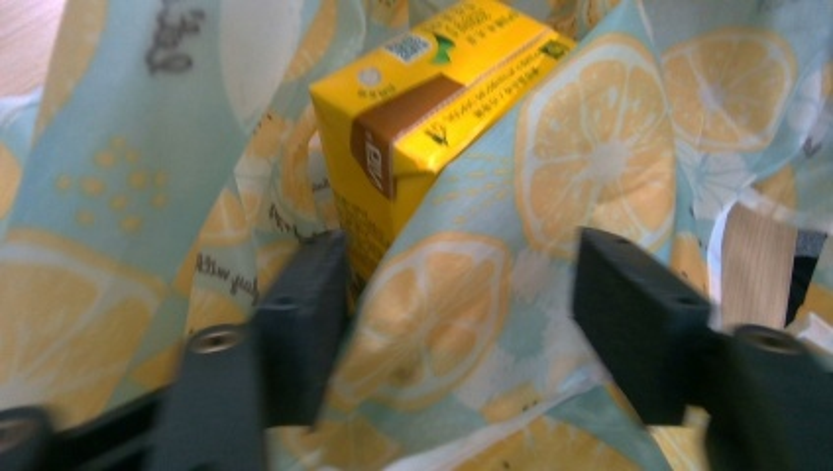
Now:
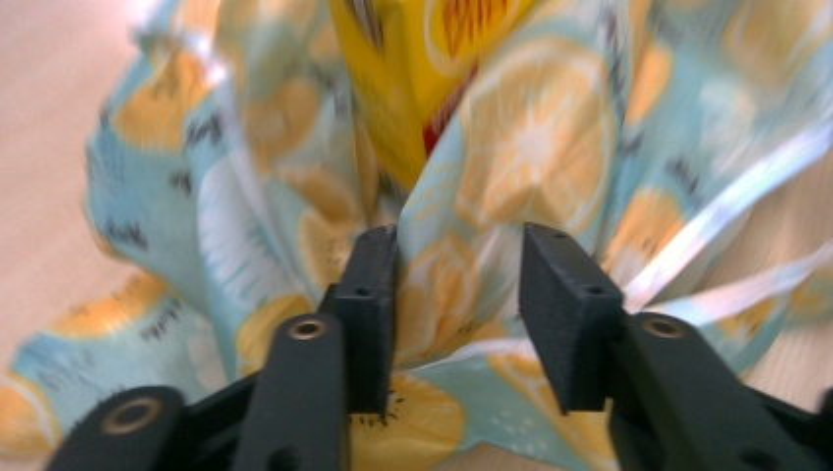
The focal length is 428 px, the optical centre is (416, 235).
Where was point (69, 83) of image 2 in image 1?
out of view
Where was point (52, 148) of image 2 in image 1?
out of view
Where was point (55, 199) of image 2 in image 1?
out of view
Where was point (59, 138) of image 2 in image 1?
out of view
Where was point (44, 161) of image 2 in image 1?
out of view
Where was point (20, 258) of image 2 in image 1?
out of view
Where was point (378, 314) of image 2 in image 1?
on the gripper
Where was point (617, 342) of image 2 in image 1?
on the gripper
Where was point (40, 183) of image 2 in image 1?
out of view
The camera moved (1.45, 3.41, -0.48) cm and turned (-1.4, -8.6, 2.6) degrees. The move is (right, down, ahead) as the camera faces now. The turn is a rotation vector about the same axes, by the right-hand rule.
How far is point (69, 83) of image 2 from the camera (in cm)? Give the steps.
In image 1: out of view, so can't triangulate
Estimated depth: about 28.4 cm
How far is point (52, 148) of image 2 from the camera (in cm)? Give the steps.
In image 1: out of view, so can't triangulate
Estimated depth: about 25.0 cm
